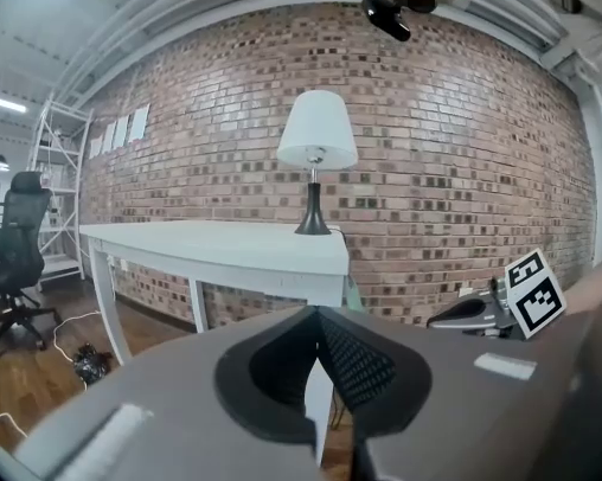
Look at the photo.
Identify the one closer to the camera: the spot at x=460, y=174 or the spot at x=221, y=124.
The spot at x=460, y=174
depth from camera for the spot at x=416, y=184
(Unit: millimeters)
744 millimeters
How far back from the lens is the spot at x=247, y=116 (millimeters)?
830 millimeters
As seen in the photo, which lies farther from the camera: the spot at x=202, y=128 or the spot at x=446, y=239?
The spot at x=202, y=128
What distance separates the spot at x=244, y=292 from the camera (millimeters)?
967 millimeters
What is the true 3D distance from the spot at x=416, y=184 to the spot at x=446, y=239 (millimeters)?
332 millimeters
